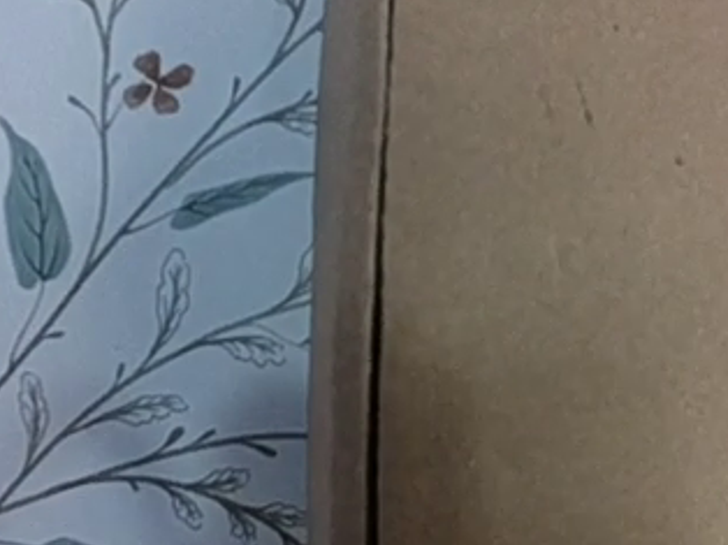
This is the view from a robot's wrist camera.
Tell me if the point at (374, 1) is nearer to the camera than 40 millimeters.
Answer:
no
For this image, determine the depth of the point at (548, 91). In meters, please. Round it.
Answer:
0.10 meters
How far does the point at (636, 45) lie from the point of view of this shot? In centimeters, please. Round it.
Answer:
10 centimeters
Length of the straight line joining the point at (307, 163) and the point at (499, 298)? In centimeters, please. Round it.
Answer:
8 centimeters
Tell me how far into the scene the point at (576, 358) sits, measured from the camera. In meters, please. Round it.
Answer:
0.09 meters
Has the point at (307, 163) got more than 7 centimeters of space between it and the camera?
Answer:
yes
